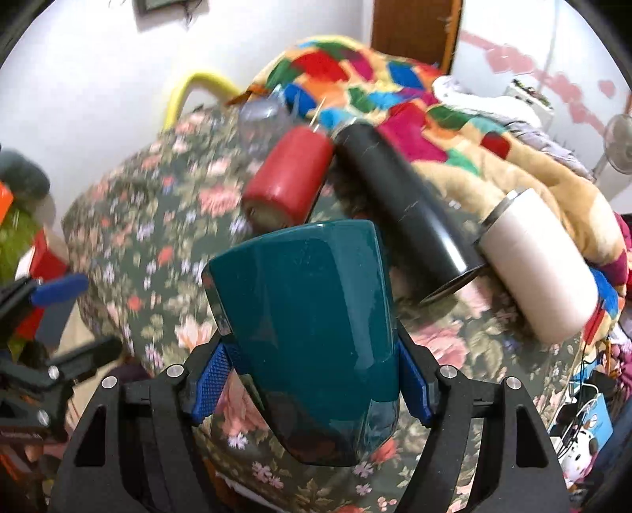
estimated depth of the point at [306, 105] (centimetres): 50
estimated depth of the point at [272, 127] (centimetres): 24
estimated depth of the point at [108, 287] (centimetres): 22
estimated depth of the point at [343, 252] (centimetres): 7
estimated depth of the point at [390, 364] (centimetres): 8
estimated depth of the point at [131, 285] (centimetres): 22
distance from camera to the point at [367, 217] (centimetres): 24
